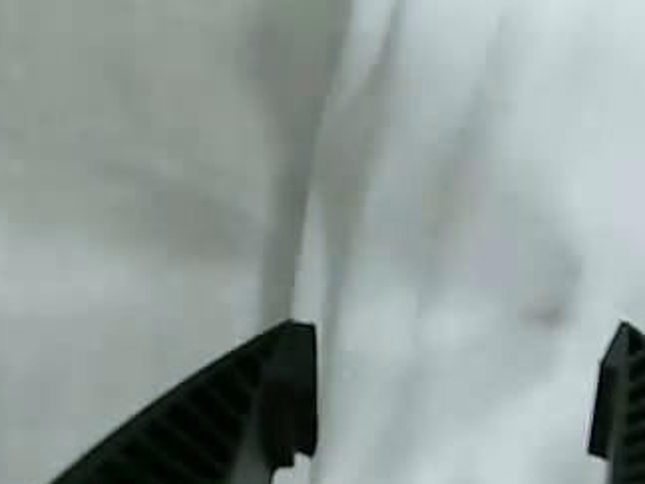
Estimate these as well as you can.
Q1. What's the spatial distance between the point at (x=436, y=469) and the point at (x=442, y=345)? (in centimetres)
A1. About 2.2 centimeters.

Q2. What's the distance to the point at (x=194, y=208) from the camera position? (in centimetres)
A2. About 12.8 centimeters.

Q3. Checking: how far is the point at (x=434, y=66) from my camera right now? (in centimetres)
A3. About 11.8 centimeters.

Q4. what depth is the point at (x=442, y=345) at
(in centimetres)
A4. About 13.6 centimeters.

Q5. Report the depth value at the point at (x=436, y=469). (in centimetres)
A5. About 14.4 centimeters.

